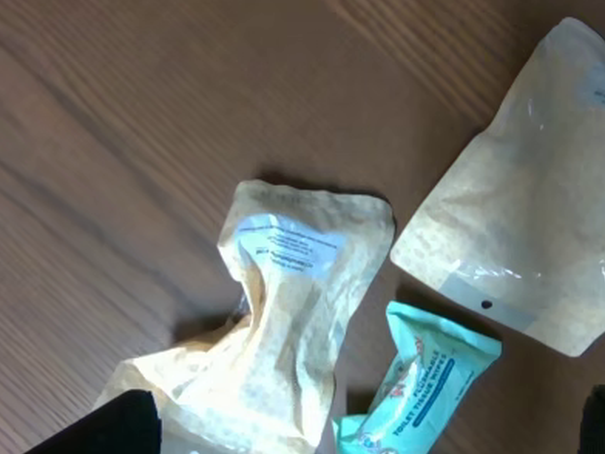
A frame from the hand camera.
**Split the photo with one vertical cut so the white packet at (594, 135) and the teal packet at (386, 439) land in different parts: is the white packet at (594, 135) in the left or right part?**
Right

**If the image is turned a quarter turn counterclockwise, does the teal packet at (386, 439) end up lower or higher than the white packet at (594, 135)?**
Lower

